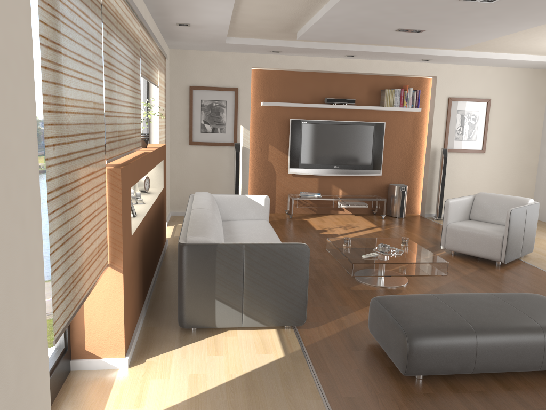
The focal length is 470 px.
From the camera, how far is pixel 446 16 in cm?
439

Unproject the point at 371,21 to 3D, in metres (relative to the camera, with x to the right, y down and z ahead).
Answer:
(0.98, -1.82, 4.70)

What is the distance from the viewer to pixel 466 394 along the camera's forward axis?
8.81 ft

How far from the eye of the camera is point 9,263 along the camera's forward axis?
1410 millimetres

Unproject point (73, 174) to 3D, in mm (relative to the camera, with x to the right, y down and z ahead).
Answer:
(-844, -130, 1999)

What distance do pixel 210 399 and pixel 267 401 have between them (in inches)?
12.2

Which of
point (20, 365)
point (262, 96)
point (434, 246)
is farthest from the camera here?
point (262, 96)

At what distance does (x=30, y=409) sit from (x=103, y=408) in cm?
93

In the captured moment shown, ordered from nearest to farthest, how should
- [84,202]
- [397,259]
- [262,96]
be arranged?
[84,202], [397,259], [262,96]

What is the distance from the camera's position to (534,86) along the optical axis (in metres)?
7.86

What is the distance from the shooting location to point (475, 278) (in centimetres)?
478

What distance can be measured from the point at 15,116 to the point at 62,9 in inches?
24.6

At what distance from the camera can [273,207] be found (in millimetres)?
7887

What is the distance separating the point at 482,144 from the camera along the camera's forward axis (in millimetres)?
7917

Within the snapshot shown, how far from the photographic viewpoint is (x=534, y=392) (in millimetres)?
2738

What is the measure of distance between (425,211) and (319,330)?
16.8 feet

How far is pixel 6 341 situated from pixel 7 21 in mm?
936

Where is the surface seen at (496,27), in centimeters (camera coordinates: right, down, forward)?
(226, -180, 479)

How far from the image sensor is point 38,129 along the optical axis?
233 cm

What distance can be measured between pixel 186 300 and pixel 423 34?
397 cm

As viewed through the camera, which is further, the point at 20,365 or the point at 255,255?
the point at 255,255

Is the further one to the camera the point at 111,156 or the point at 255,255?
the point at 255,255

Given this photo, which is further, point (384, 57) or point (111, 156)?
point (384, 57)
